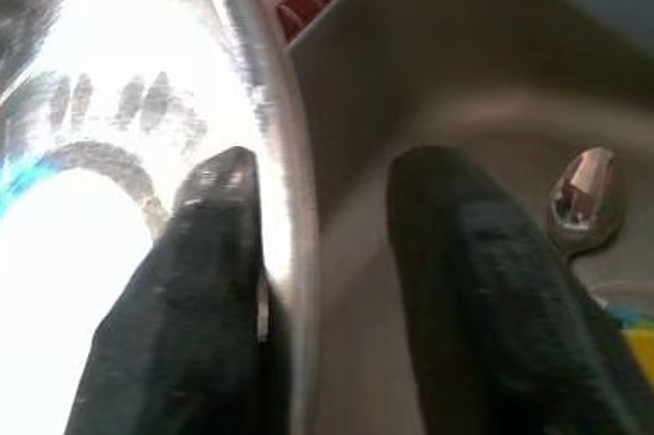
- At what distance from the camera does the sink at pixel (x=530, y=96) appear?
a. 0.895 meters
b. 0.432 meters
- b
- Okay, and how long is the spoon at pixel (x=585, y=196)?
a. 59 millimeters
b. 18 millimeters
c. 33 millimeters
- a
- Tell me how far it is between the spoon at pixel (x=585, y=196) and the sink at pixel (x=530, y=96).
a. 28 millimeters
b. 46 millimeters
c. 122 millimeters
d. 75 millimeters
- d
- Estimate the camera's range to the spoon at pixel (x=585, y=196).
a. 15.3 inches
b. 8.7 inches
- a
